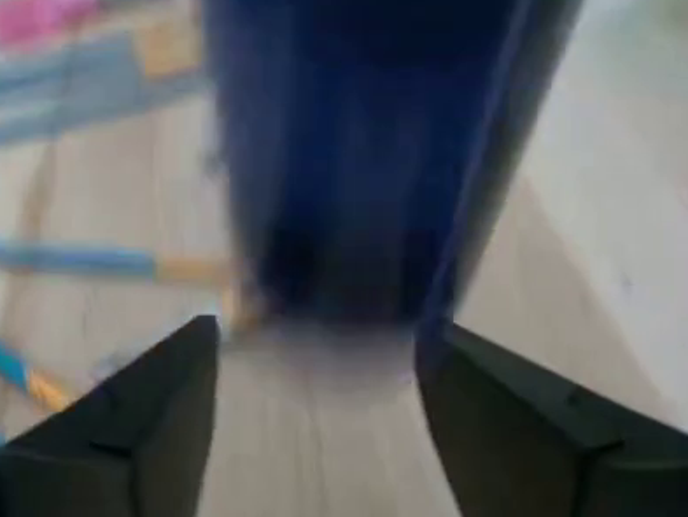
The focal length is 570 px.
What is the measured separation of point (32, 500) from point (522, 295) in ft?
0.556

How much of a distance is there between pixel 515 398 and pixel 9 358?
0.160 m

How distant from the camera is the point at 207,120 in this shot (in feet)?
0.813

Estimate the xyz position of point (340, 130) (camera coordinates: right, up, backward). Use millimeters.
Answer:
(-1, 15, -66)

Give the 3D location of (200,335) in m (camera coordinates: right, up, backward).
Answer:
(-0.024, -0.013, -0.092)

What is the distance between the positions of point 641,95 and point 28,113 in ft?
0.899

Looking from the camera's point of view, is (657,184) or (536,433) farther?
(657,184)

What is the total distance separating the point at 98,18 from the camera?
31.0 cm

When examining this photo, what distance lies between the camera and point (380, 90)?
0.202 ft

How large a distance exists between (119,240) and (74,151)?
63mm

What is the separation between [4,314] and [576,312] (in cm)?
18.8

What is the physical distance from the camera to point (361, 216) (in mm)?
75

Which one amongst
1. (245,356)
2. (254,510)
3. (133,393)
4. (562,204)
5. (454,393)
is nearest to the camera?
(133,393)

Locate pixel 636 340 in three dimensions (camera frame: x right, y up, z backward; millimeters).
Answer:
(83, -24, -177)

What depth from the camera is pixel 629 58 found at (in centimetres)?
26.4

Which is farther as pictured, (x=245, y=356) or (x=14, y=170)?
(x=14, y=170)

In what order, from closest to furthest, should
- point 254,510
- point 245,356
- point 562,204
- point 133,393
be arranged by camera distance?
point 133,393 → point 254,510 → point 245,356 → point 562,204

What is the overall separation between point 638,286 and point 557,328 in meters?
0.031

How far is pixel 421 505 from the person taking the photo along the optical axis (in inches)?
5.82

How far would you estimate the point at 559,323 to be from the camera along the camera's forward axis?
7.13 inches

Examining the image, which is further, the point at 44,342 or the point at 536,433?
the point at 44,342

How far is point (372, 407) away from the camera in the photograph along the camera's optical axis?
0.537ft

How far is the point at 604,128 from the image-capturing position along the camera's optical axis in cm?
23.6
